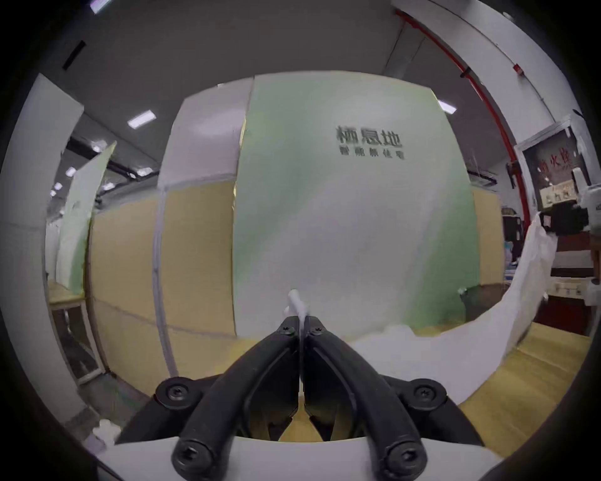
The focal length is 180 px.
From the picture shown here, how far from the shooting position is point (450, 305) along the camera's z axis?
0.567m

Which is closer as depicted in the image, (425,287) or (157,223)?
(425,287)

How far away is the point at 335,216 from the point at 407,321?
0.505 metres

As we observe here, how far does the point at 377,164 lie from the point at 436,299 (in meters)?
0.608

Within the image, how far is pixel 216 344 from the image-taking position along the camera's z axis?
624 mm

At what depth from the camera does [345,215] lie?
629mm

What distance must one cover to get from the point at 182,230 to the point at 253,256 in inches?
14.37

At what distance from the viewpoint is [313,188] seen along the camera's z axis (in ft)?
2.116

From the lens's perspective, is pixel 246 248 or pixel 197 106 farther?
pixel 197 106

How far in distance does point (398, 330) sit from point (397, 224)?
40.9 centimetres

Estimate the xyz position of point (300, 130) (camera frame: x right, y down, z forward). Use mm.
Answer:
(1, -478, 673)

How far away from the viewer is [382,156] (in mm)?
639

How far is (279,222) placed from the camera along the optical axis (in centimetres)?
64.2

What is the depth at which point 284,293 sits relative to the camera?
24.52 inches

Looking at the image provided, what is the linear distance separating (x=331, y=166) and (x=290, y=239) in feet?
1.067

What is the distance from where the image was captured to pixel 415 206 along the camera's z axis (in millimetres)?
612

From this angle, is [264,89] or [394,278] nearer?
[394,278]

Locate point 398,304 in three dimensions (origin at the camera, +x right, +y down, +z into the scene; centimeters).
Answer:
(37.1, 23.9, 59.0)

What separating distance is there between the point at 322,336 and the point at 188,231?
0.772 m

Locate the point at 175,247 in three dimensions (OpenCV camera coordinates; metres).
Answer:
(-0.561, 0.027, 0.672)

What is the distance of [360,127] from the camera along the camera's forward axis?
65.7 centimetres
